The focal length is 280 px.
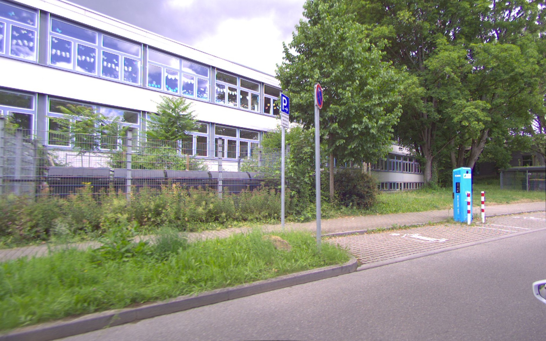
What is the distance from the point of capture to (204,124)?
68.9ft

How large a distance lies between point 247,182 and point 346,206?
3753 millimetres

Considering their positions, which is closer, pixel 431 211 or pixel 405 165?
pixel 431 211

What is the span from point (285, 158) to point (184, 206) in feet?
10.8

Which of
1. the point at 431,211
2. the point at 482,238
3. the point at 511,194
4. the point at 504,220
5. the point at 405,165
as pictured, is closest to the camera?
the point at 482,238

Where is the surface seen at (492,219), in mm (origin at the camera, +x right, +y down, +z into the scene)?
(7490, 1555, 9639)

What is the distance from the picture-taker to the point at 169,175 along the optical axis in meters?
8.08

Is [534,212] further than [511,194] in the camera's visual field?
No

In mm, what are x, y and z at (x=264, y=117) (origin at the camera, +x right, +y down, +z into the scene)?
(-878, -4420, 23404)

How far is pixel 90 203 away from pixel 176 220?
178 cm

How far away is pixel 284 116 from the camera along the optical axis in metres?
6.65

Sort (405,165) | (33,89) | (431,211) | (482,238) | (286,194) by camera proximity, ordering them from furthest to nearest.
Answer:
(405,165)
(33,89)
(431,211)
(286,194)
(482,238)

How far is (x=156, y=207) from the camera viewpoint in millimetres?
7014

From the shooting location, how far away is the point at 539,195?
1817 cm

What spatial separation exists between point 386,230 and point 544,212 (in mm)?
8754

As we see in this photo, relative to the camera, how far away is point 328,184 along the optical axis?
407 inches

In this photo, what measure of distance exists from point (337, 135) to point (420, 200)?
21.5 ft

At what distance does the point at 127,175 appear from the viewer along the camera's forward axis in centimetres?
732

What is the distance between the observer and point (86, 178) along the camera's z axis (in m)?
6.94

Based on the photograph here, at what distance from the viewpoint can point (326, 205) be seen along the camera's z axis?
983 cm

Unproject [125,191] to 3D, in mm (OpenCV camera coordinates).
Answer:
(-3553, 422, 6669)

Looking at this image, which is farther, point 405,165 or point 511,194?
point 405,165

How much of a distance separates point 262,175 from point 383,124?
4.06 metres
